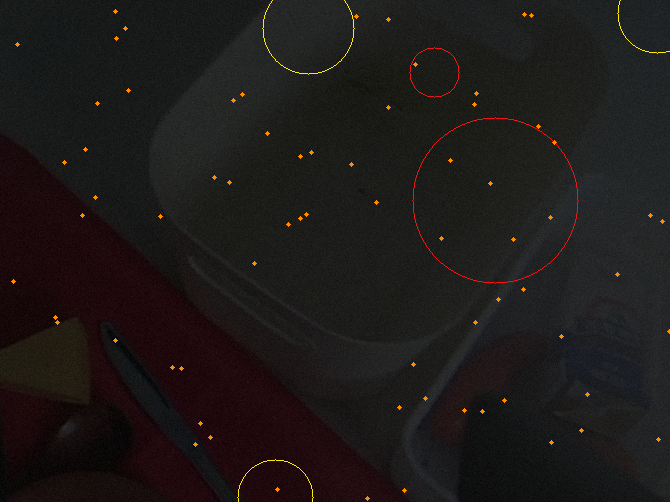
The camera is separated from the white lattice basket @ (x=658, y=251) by 451 mm.
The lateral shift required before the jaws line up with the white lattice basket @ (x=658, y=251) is 258 mm to the right.
